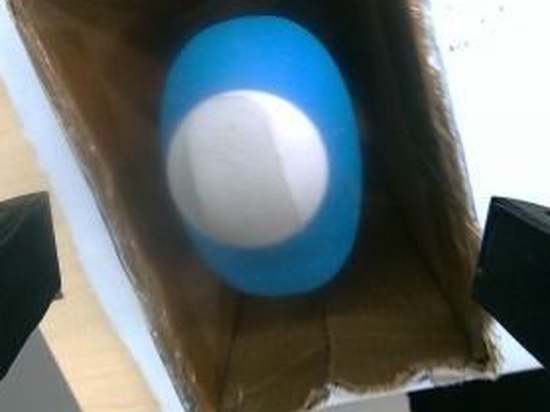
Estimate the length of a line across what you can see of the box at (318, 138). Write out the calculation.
Real size: about 9.7 cm
Opposite edges: (95, 191), (446, 108)
Size in the image = sqrt((446 - 95)^2 + (191 - 108)^2) = 361 px
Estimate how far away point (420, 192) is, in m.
0.14
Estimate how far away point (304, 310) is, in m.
0.17
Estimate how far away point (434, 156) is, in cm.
11.2
